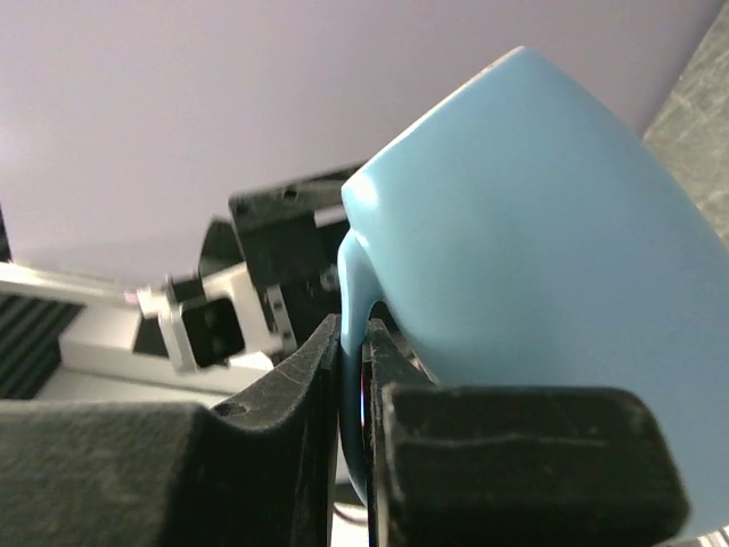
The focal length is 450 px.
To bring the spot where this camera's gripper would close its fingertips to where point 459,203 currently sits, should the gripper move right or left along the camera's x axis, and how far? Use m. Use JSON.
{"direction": "right", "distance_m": 0.024}

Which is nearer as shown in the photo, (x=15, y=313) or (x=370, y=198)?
(x=370, y=198)

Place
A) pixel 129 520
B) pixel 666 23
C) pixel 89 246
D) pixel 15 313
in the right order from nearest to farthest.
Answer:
pixel 129 520
pixel 666 23
pixel 89 246
pixel 15 313

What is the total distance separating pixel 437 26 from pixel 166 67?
34.9 centimetres

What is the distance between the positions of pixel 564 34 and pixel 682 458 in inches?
22.85

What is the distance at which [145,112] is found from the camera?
1.990ft

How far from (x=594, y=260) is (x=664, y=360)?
0.026 metres

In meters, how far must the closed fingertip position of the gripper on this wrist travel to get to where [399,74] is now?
0.502

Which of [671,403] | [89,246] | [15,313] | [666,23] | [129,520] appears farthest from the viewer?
[15,313]

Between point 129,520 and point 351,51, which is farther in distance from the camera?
point 351,51

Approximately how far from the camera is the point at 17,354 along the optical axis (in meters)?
2.931

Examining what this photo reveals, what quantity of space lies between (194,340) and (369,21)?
44.9 cm

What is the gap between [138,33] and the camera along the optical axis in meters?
0.552

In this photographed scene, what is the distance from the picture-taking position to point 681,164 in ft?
1.670

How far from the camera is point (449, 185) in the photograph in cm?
10.7

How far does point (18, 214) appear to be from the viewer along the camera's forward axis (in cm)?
70.3

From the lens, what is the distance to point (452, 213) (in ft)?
0.351

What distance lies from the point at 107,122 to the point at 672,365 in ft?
2.343

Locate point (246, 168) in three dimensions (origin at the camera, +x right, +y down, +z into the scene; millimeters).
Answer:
(-184, -148, 649)

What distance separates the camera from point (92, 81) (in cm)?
58.6

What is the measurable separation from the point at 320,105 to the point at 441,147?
0.530 meters

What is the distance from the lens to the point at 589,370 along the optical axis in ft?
0.323

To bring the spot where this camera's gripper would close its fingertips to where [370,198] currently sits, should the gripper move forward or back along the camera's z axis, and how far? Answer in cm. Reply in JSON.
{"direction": "back", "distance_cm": 3.6}

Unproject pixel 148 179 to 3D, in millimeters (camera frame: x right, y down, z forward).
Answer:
(-335, -135, 663)

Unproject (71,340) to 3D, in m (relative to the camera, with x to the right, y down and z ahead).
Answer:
(-2.185, 0.506, 3.208)

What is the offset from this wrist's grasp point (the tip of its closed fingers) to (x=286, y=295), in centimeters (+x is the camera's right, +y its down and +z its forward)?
(-5.3, 0.0, 14.3)

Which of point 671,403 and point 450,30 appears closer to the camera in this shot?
point 671,403
